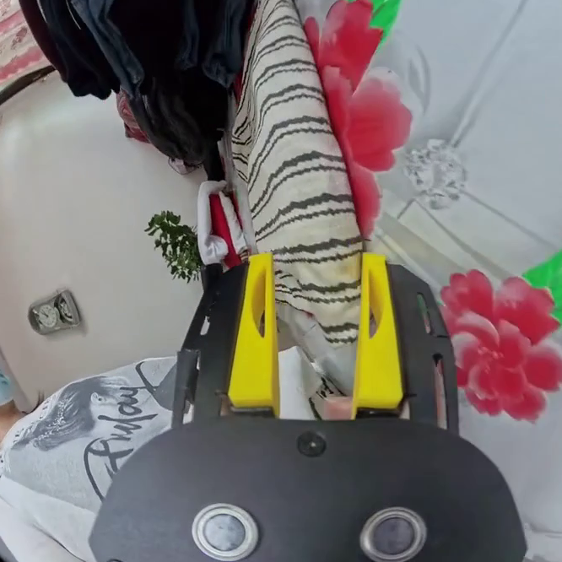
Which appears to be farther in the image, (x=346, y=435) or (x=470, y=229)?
(x=470, y=229)

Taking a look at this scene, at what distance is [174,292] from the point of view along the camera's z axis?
1.780m

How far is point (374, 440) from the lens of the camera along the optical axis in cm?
4.5

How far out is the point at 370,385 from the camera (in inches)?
2.45

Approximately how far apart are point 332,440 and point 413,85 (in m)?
0.136

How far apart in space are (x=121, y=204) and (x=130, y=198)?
86mm

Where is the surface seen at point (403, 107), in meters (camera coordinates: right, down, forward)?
(0.058, -0.083, 0.084)

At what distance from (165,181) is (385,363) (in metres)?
2.050

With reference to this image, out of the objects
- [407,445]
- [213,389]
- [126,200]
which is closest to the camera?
[407,445]

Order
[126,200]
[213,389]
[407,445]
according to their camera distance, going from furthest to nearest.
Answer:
[126,200], [213,389], [407,445]

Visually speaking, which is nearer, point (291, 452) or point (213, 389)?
point (291, 452)

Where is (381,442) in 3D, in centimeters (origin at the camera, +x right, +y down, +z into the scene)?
(2.2, 3.8, 4.5)

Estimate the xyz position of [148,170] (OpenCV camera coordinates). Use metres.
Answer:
(-1.106, -0.863, 1.634)

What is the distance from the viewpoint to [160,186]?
1.677m

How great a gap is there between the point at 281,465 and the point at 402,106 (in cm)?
14.3

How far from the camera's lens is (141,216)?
65.45 inches

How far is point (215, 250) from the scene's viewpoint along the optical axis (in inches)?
38.02

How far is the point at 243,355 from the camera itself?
74mm

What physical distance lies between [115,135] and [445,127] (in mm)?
2369

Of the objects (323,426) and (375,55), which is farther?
(375,55)

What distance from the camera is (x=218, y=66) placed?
1.294ft

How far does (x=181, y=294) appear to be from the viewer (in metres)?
1.797

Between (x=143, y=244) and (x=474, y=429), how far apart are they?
6.626 feet
